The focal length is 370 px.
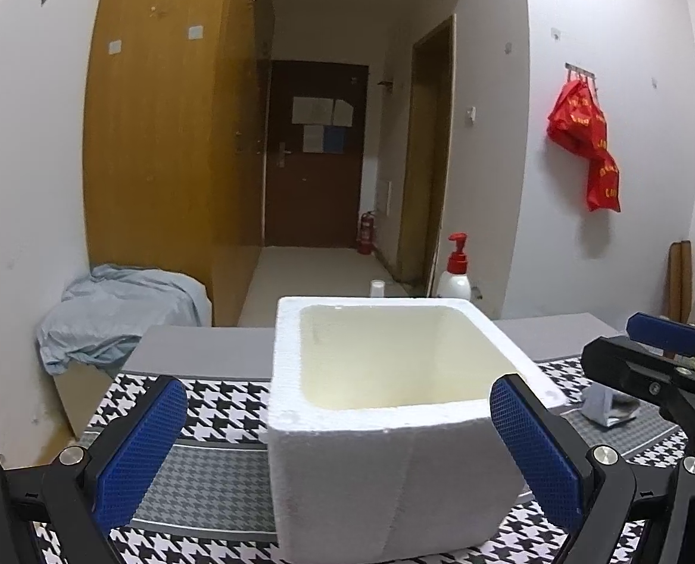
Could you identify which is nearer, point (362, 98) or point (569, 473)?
point (569, 473)

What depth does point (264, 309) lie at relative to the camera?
247.2 centimetres

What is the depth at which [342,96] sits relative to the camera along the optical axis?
11.711 ft

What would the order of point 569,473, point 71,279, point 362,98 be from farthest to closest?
point 362,98, point 71,279, point 569,473

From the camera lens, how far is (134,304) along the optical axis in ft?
3.750

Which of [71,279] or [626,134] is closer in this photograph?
[71,279]

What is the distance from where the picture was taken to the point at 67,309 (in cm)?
104.2

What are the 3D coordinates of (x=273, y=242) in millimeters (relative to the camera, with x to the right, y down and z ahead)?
(-824, -437, 4001)

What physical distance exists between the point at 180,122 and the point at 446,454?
1.435 meters

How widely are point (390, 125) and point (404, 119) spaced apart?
0.404 metres

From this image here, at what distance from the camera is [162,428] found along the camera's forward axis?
0.295 ft

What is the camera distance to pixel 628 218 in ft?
5.023

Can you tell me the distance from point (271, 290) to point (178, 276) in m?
1.440

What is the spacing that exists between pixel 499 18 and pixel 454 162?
910 millimetres

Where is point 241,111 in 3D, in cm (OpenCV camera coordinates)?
(-61.8, -99.7, 192.3)

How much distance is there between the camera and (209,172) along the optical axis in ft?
4.322

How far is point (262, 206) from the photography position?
151.46 inches

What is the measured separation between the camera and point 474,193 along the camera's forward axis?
182.8 cm

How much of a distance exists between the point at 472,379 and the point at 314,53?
3.999m

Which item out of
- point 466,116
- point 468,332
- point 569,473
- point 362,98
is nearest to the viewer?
point 569,473

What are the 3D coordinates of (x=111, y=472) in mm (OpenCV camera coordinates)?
(-53, 43, 62)

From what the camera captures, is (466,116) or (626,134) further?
(466,116)

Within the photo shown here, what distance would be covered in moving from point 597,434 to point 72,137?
1.756 m
